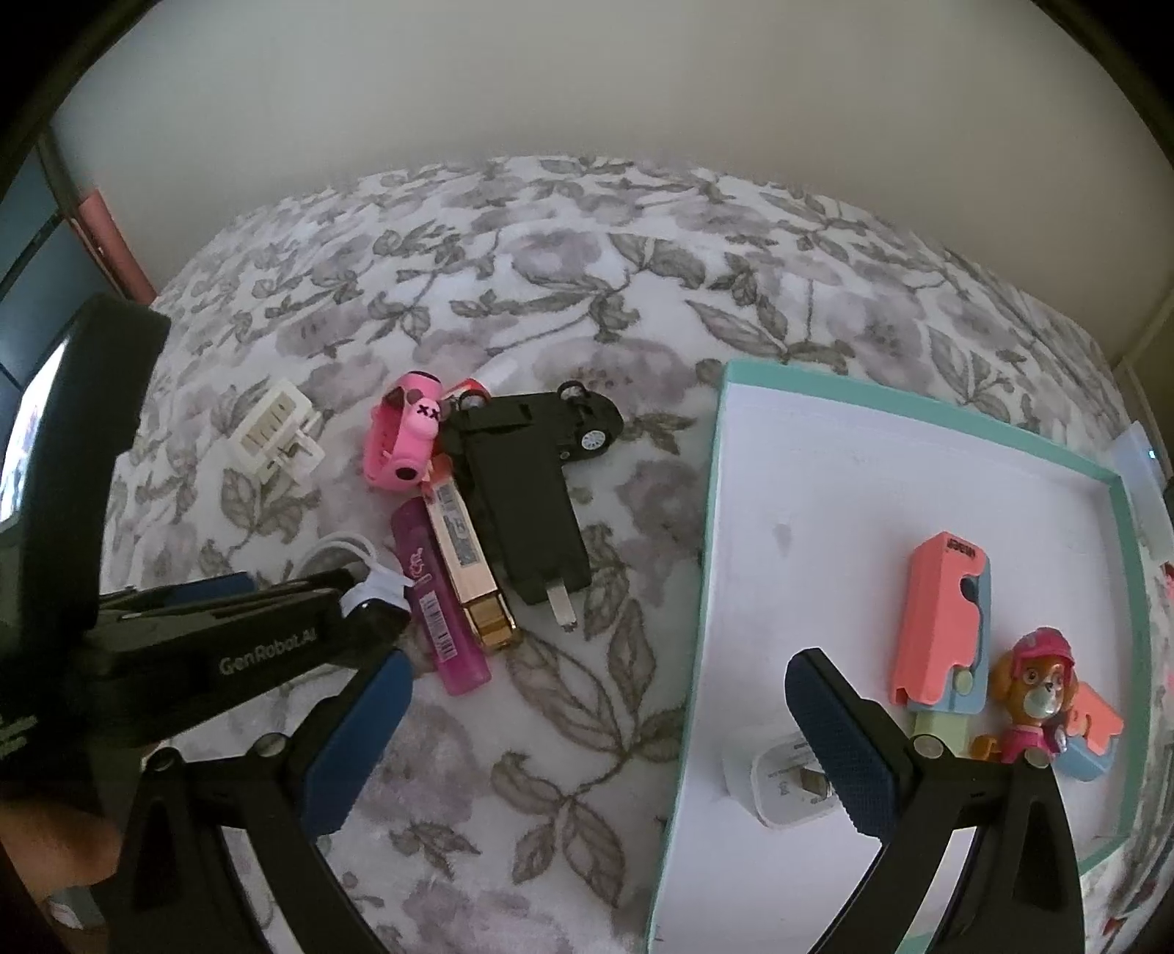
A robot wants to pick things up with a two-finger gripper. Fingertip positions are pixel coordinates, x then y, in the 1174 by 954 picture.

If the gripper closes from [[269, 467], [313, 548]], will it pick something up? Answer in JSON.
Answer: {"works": false, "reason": "finger_hits_object"}

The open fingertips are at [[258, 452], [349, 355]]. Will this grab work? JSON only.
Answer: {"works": false, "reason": "finger_hits_object"}

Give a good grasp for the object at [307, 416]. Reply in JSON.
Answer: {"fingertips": [[238, 489], [323, 384]]}

